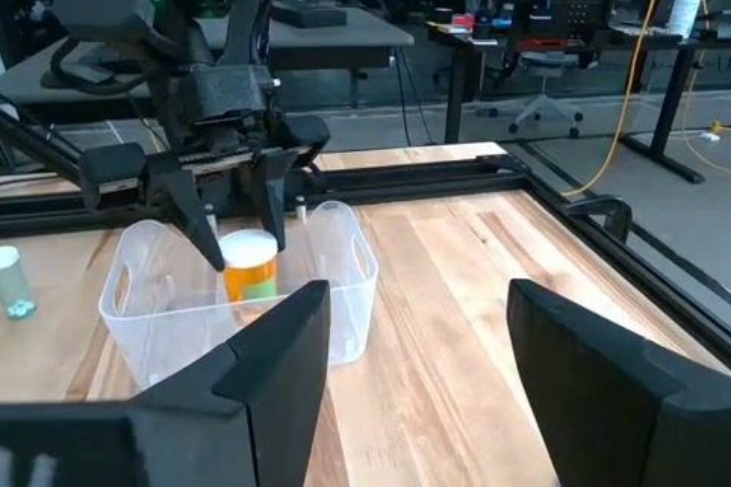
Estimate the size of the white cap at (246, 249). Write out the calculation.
True size ~ 4.0 cm
Endpoints: (221, 249), (276, 249)
Apparent size = 276 - 221 = 55 px
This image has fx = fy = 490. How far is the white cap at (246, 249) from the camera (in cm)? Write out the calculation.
Depth = focal length * true size / apparent size = 490 * 4.0 / 55 = 35.6 cm
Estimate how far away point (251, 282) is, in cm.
35.8
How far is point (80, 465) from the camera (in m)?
0.036
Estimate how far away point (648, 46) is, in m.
2.412
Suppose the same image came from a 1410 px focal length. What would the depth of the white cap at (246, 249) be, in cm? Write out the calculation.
Depth = focal length * true size / apparent size = 1410 * 4.0 / 55 = 102.5 cm
